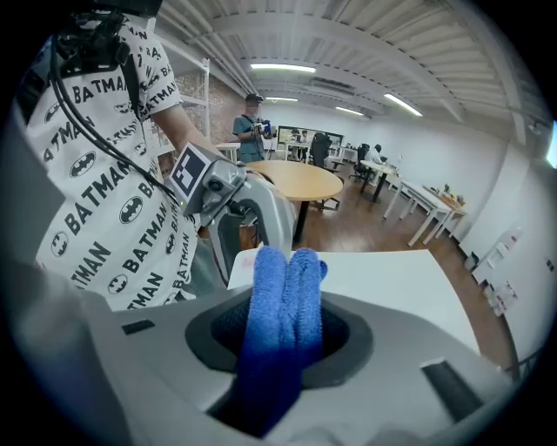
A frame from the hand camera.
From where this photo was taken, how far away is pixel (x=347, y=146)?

~474.8cm

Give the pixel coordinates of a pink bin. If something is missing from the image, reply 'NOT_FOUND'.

NOT_FOUND

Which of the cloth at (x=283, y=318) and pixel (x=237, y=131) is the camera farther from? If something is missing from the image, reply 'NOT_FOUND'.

Pixel (x=237, y=131)

